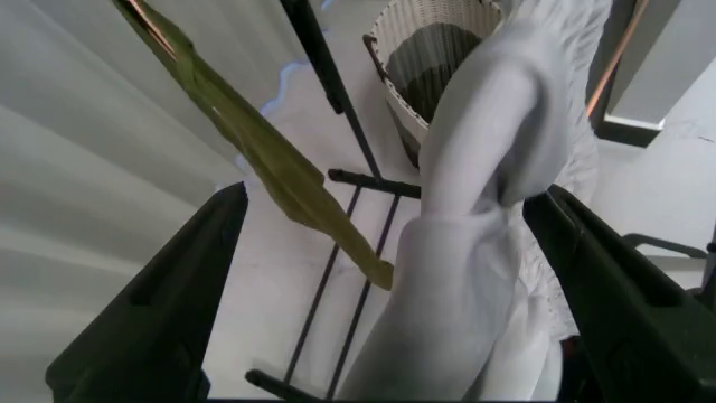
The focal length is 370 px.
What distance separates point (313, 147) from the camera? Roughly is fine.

1.44 meters.

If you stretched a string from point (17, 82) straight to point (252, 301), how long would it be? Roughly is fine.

0.87 meters.

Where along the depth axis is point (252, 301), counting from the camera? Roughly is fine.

1.26 meters.

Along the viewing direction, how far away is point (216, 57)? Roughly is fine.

1.23 meters.

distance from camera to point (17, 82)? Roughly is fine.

0.78 meters.

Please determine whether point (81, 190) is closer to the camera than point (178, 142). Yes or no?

Yes.

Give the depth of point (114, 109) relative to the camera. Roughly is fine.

0.99 meters.

